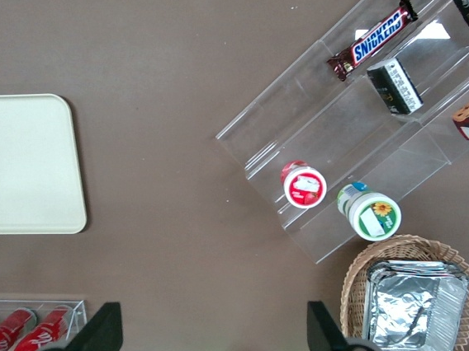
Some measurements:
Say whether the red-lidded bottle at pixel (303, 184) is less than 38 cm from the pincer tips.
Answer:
yes
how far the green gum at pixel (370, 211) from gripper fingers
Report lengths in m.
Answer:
0.262 m
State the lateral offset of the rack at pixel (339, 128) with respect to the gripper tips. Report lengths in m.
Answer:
right by 0.166 m
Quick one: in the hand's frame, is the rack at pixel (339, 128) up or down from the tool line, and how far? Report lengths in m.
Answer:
up by 0.111 m
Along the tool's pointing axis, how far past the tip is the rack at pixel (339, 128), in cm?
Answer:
34.6 cm
